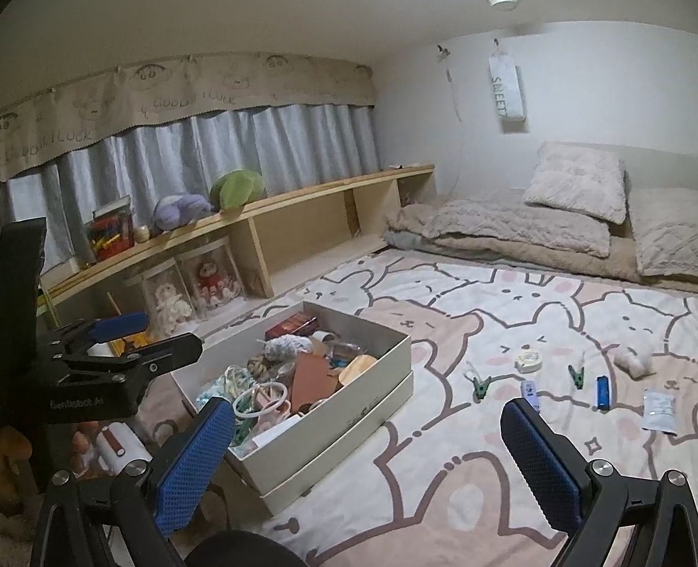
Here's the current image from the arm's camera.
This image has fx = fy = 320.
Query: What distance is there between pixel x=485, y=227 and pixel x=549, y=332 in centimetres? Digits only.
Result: 52.9
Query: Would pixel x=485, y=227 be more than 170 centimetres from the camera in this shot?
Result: no
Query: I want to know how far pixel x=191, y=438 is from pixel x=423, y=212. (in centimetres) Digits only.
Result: 123.4
